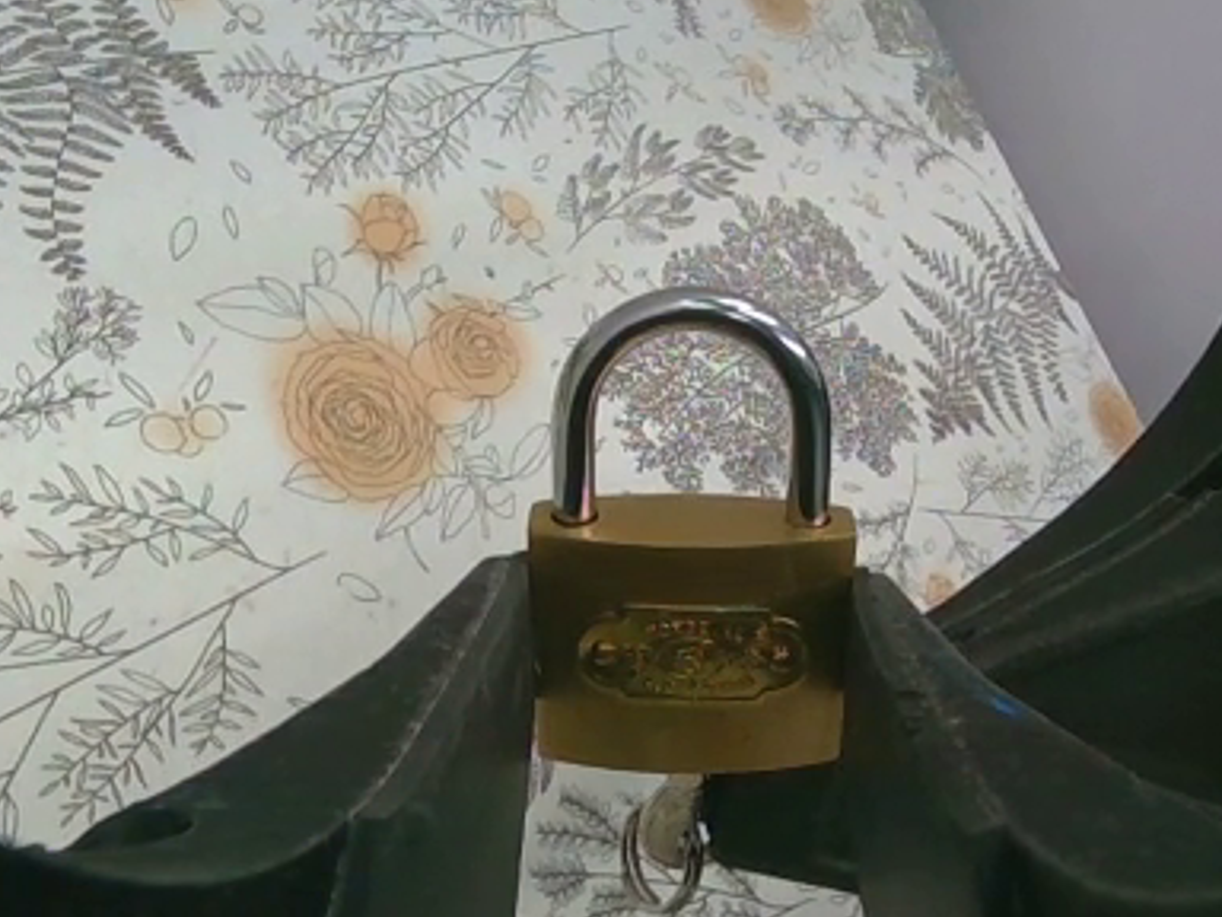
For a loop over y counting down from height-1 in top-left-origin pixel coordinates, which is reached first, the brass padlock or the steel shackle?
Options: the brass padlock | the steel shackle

the brass padlock

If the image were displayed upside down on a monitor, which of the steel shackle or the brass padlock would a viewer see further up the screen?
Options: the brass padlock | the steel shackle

the brass padlock

